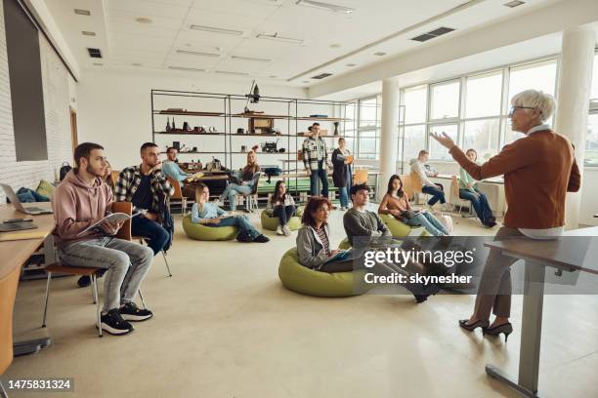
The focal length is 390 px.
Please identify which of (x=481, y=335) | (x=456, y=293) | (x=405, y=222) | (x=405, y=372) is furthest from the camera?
(x=405, y=222)

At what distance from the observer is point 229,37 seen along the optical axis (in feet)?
23.8

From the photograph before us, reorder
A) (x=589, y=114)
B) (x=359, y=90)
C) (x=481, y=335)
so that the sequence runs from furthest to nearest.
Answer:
1. (x=359, y=90)
2. (x=589, y=114)
3. (x=481, y=335)

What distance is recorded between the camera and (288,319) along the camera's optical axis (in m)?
2.96

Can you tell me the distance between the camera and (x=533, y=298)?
1.97 m

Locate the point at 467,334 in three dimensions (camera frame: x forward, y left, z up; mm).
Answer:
(2727, -1164, -935)

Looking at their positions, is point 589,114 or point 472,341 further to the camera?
point 589,114

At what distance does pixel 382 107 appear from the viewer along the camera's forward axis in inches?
372

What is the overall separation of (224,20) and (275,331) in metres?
5.32

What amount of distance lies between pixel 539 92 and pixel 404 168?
888 centimetres

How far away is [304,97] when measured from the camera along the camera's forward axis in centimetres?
1329

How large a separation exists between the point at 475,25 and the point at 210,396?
22.4ft

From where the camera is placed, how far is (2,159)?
4031 millimetres

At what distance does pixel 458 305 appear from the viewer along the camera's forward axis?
10.6 ft

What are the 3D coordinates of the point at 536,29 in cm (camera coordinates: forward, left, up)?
(584, -352, 251)

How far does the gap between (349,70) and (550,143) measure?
8.64m

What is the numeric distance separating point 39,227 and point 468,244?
4001 millimetres

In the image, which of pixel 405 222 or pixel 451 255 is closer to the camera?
pixel 451 255

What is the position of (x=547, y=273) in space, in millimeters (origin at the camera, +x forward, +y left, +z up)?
(3639, -2292, -689)

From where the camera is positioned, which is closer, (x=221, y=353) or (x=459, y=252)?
(x=221, y=353)

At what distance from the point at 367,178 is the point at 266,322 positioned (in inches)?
283

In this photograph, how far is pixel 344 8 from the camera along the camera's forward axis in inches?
225

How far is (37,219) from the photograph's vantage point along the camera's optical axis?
9.09ft
